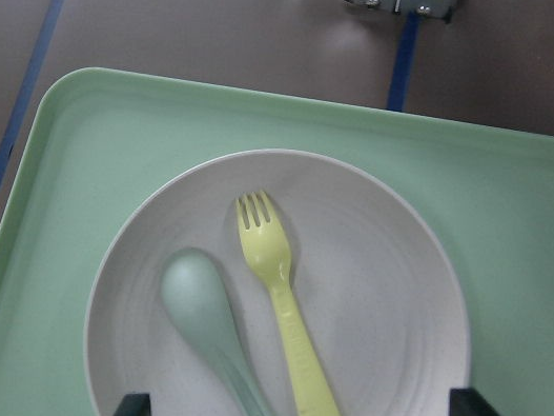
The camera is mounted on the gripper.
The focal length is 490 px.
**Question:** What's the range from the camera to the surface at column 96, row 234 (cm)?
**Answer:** 29.9 centimeters.

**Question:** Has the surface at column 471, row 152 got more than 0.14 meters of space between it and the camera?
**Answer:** Yes.

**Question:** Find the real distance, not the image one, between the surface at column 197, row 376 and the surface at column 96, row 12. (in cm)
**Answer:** 25.3 centimeters.

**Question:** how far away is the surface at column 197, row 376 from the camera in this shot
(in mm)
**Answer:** 270 millimeters.

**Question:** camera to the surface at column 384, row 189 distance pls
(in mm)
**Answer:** 259 millimeters.

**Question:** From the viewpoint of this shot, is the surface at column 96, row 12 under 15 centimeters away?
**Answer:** No.

